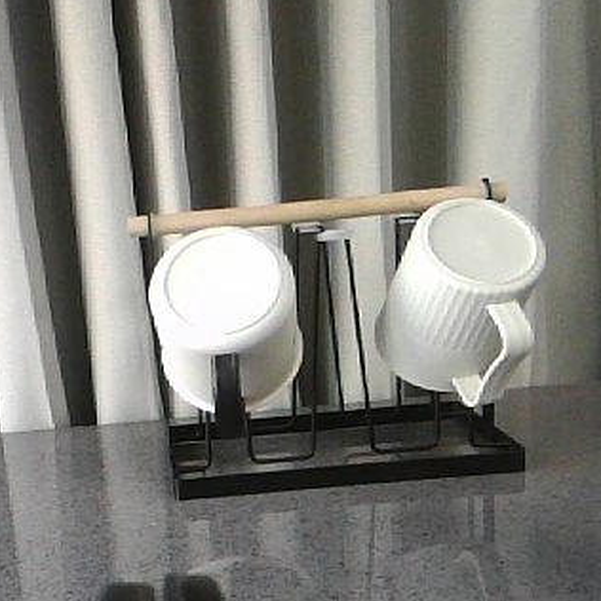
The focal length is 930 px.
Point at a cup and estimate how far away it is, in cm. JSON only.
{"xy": [451, 331], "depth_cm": 54.5}
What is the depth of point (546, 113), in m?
0.731
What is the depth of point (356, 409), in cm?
71.0
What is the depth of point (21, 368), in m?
0.771
